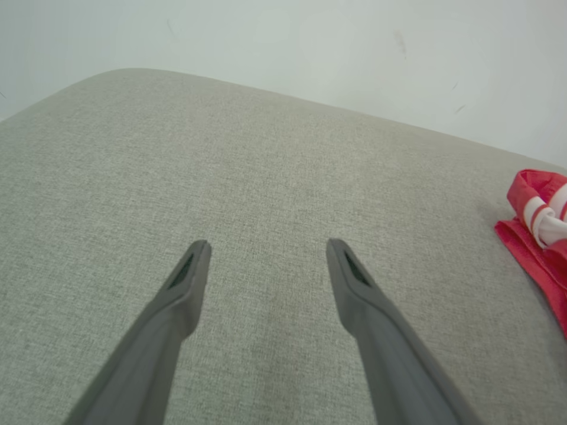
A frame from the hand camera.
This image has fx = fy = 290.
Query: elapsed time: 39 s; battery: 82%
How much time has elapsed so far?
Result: So far, 39 seconds have elapsed.
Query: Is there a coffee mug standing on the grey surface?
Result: No, there isn't.
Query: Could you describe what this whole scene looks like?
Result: A wide, mostly bare grey surface stretches out towards a pale, plain wall. Two dark gripper fingers reach in from the bottom, and a bundle of red and white fabric is partly visible at the right edge.
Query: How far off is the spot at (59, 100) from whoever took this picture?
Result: 30.4 centimetres
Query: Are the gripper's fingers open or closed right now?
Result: They are open.
